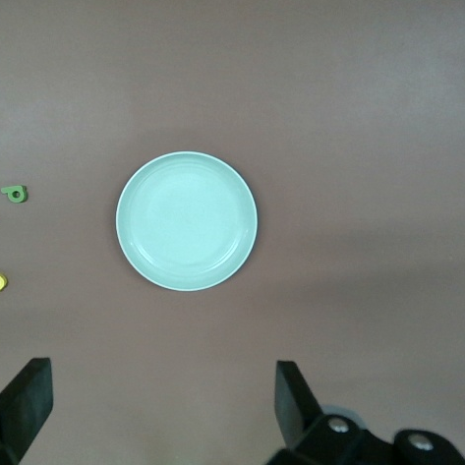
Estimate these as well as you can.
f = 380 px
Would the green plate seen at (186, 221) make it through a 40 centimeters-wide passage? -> Yes.
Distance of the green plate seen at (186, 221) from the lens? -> 555 millimeters.
